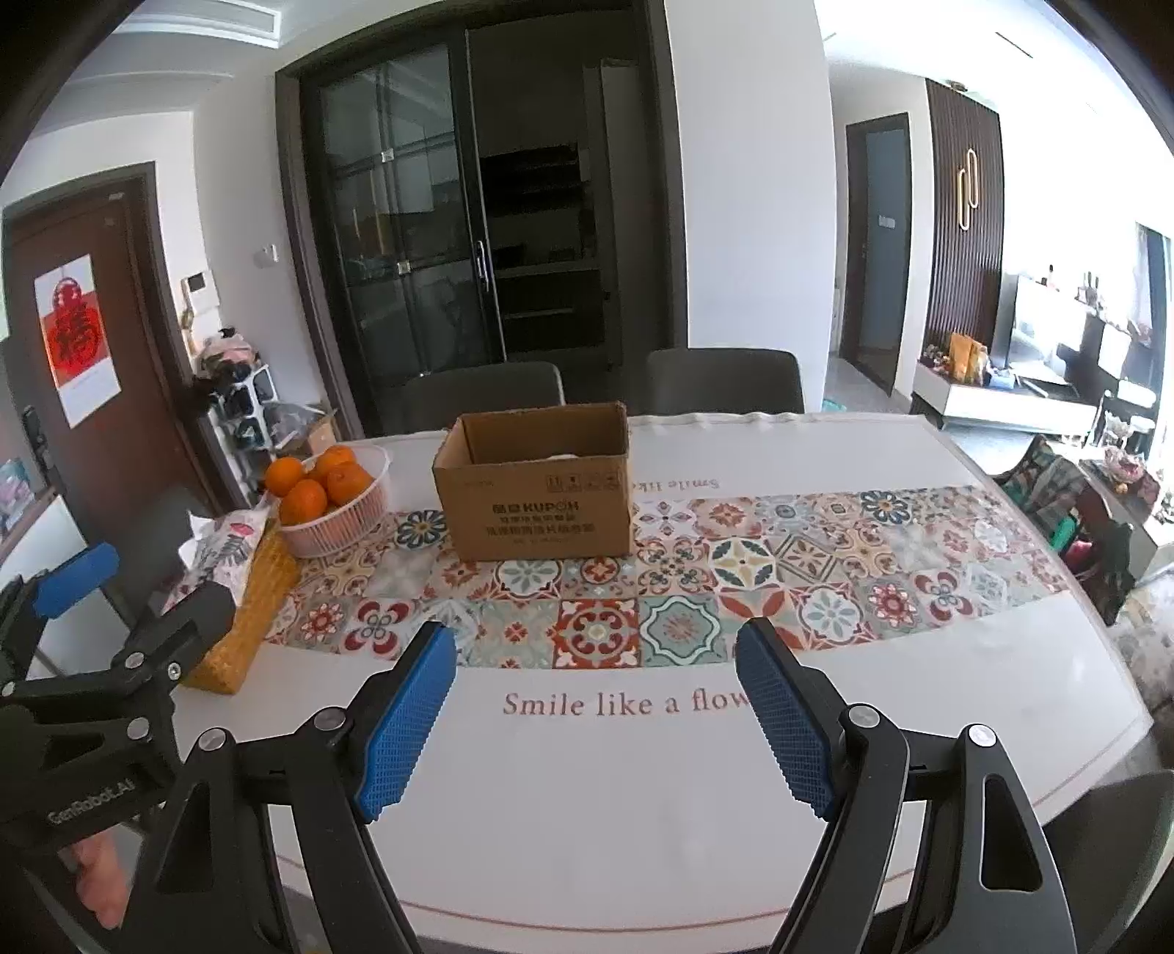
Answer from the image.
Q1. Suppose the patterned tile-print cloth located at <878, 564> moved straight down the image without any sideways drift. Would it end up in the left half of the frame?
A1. no

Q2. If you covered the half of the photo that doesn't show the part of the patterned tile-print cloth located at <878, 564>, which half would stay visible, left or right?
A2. right

